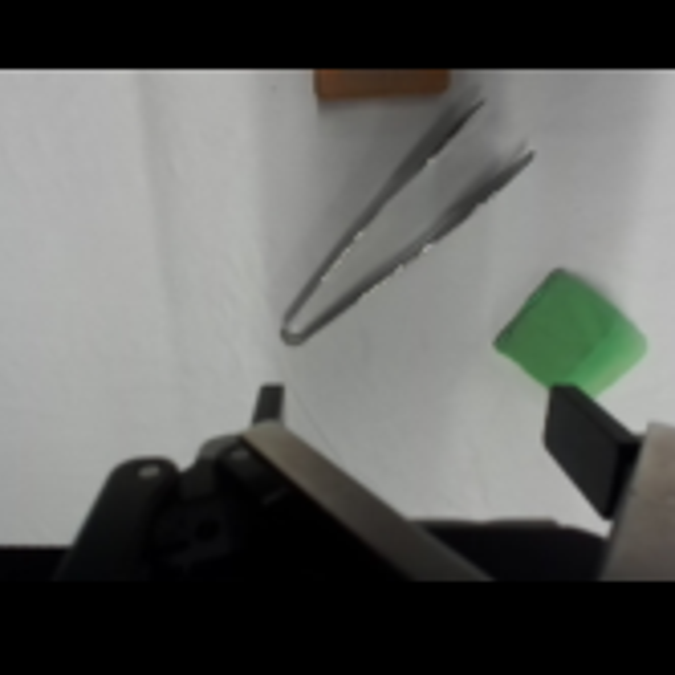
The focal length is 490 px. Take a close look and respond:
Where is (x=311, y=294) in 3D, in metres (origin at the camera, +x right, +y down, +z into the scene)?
(-0.022, -0.036, 0.409)

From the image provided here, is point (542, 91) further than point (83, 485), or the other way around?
point (83, 485)

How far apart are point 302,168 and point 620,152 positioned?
9.22 inches

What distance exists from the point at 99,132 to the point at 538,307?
371mm

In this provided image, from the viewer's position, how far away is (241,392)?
17.53 inches

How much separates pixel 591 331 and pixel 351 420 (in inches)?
8.32

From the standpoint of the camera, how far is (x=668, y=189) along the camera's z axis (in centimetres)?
37.6

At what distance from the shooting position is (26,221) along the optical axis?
39.5cm

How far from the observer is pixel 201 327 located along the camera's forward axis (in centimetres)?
42.4

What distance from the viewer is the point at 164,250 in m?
0.401

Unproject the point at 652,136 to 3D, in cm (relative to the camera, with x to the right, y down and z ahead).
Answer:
(22.8, -14.6, 36.4)

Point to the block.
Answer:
(380, 83)

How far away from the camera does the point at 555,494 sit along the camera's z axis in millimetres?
473

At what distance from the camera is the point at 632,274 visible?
399 millimetres

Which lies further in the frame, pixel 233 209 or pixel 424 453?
pixel 424 453

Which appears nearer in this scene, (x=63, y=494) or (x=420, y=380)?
(x=420, y=380)

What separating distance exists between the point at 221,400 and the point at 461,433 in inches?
8.70

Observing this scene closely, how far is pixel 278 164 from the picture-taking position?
14.79 inches
